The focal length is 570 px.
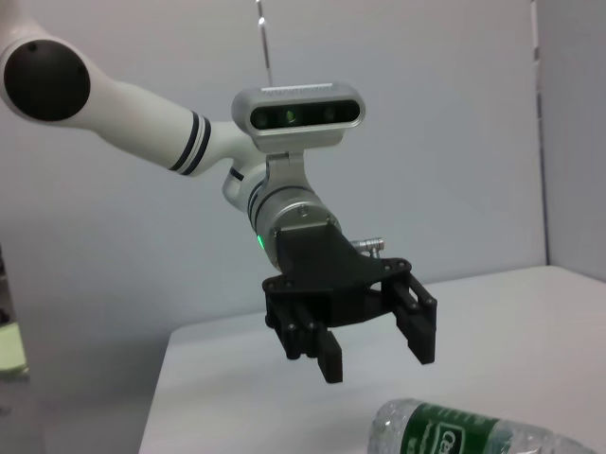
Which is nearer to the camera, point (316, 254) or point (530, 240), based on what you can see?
point (316, 254)

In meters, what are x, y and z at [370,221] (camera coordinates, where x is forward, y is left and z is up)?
(0.869, -0.093, 0.009)

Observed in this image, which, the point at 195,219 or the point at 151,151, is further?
the point at 195,219

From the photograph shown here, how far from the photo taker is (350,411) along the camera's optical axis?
1.707 ft

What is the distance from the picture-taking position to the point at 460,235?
900 millimetres

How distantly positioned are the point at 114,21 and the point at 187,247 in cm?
31.5

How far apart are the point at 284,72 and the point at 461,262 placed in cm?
40.1

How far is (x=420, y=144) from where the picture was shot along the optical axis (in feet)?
2.83

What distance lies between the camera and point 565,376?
0.54 meters

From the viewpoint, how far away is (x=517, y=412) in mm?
485

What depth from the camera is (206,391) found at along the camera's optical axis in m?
0.60

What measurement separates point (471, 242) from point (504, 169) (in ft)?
0.41

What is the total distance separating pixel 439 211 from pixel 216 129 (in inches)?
18.37

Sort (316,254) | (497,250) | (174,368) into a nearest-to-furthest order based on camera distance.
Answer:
(316,254)
(174,368)
(497,250)

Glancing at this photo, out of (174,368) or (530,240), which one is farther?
(530,240)

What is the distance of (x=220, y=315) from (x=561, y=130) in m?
0.57

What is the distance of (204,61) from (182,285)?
31.5cm

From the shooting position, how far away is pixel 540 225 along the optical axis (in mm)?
921

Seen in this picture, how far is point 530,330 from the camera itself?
662mm

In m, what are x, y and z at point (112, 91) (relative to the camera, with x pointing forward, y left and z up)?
(0.453, 0.154, 0.107)

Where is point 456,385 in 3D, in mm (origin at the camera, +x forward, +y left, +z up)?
(547, -140, -149)

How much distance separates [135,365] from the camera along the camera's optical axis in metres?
0.84

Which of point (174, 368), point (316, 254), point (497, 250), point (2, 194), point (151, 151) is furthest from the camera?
point (497, 250)
